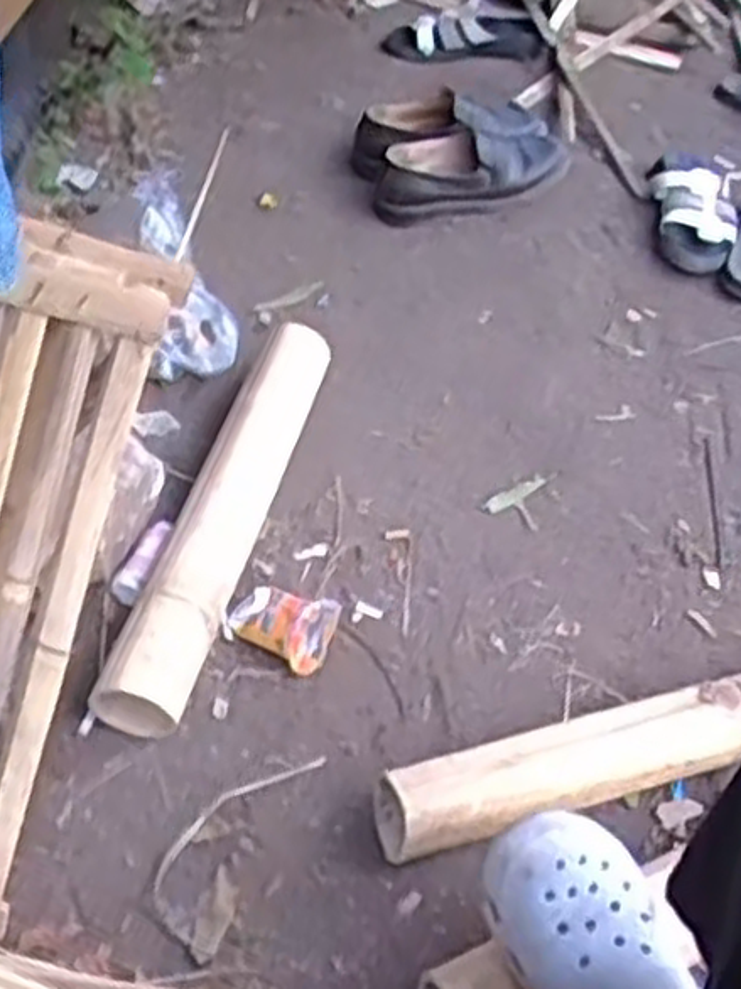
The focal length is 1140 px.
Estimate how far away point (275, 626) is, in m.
1.032
